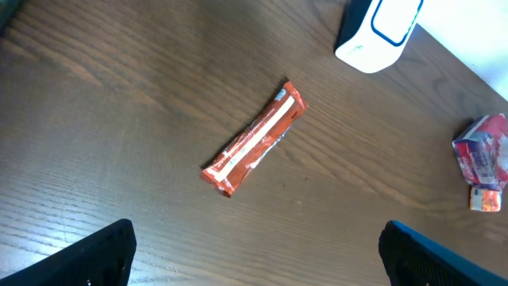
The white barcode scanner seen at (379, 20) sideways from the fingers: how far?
6.7 inches right.
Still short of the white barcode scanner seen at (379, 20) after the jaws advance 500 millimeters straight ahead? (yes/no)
No.
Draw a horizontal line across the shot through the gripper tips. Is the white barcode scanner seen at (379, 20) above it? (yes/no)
Yes.
